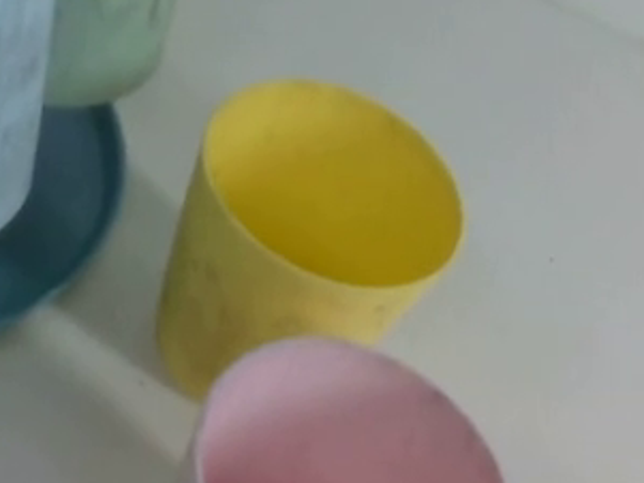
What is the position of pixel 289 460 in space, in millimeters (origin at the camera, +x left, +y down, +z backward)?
(8, 56, -329)

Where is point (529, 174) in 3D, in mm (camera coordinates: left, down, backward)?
(-80, -26, -513)

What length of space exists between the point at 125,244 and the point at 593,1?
283 millimetres

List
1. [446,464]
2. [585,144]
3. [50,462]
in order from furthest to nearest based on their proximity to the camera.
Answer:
[585,144] → [50,462] → [446,464]

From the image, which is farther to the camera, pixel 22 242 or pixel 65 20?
pixel 22 242

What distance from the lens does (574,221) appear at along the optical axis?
0.51 meters

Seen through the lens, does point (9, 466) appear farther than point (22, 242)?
No

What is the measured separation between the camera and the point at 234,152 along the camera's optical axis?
36.1cm

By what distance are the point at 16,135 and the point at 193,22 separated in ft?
0.66

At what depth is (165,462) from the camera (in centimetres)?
36.3

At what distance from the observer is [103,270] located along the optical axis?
1.302ft

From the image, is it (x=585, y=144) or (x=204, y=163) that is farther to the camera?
(x=585, y=144)

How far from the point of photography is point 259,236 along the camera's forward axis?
1.279 feet

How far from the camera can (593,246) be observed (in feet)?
1.64

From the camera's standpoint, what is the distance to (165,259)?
41.0cm

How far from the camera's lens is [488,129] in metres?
0.52

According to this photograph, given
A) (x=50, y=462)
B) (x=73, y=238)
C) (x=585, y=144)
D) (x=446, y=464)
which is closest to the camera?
(x=446, y=464)

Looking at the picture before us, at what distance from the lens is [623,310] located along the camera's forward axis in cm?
48.3

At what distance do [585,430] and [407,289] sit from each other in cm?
13.4

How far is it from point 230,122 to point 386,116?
0.05m

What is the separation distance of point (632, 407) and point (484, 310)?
0.189ft

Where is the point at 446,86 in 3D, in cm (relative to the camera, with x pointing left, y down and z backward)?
(-4.9, -6.3, -52.9)

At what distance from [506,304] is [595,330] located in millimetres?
34
